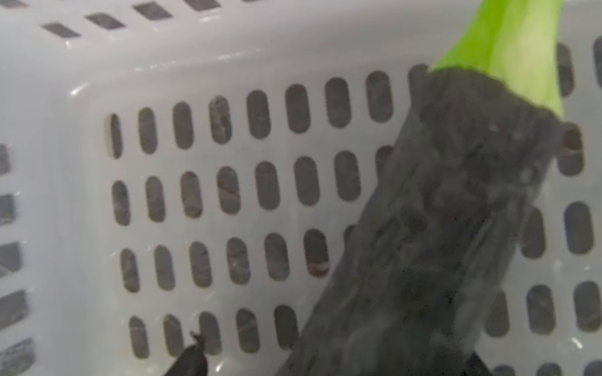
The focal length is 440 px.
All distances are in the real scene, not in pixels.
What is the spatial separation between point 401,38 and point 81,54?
0.244 feet

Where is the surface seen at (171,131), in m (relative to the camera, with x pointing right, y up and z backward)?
(-0.031, 0.014, -0.107)

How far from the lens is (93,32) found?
0.309 feet

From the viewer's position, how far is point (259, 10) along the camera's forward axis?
0.09 m

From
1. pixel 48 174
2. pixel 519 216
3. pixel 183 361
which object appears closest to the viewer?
pixel 519 216

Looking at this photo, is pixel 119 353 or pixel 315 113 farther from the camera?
pixel 119 353

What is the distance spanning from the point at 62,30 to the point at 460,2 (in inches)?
3.31

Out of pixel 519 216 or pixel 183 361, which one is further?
pixel 183 361

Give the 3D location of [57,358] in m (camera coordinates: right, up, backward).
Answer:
(-0.059, -0.037, -0.118)

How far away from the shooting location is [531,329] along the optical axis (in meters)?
0.10

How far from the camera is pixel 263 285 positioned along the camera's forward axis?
4.24 inches

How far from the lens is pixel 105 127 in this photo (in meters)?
0.11

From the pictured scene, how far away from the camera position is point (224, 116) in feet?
0.34

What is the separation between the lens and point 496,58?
6.0 cm

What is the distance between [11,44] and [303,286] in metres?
0.08

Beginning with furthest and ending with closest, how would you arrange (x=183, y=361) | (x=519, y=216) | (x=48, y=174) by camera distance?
(x=48, y=174) > (x=183, y=361) > (x=519, y=216)

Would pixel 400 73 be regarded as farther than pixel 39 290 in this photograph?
No

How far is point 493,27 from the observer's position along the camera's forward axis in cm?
6.1

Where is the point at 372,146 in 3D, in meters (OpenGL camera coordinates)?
(0.016, 0.009, -0.096)

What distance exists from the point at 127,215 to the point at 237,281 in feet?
0.10

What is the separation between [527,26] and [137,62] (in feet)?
0.28

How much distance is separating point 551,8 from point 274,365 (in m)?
0.09

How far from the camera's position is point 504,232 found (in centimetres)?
6.3
